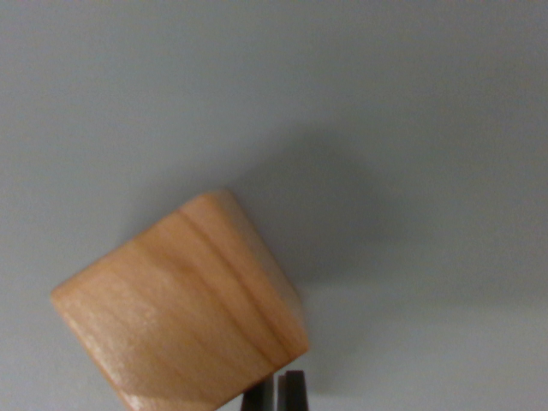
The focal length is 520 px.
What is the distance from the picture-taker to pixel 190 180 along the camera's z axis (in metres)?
0.159

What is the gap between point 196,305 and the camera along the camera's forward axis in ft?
0.396

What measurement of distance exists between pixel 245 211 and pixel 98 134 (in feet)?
0.162

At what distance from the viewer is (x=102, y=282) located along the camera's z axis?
120mm

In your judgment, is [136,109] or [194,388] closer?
[194,388]

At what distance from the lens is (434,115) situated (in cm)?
15.8

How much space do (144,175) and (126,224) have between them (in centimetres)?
1.6

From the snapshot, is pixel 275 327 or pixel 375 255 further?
pixel 375 255

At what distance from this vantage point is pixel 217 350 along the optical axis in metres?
0.122

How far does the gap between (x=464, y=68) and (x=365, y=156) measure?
39 mm

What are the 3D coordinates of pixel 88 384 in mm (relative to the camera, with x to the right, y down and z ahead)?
(-59, 54, 165)

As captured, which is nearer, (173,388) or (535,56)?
(173,388)

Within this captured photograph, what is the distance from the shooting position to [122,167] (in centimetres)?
15.9

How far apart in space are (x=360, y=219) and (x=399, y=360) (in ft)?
0.152

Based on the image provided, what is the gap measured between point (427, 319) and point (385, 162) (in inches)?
2.01

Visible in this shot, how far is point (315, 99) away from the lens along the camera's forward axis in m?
0.157

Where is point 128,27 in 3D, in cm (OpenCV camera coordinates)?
(-4.4, -5.4, 15.5)

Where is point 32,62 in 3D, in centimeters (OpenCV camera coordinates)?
(-7.2, -4.4, 15.5)

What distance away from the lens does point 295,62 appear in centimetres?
15.6

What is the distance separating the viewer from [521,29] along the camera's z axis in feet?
0.513

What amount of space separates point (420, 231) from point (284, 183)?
0.045 meters
